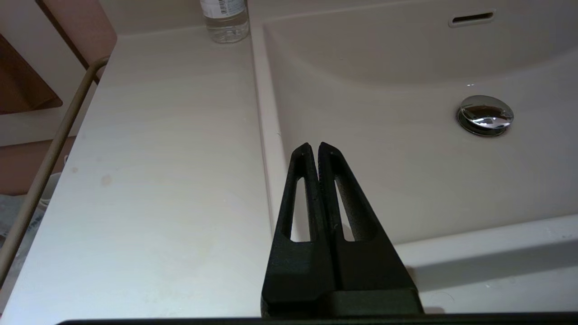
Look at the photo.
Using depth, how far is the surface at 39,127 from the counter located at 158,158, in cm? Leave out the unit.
48.0
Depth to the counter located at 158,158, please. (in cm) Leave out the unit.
32.0
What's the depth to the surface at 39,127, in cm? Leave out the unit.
60.4
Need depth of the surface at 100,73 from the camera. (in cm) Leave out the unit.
50.5
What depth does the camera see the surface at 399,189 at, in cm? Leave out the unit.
34.5
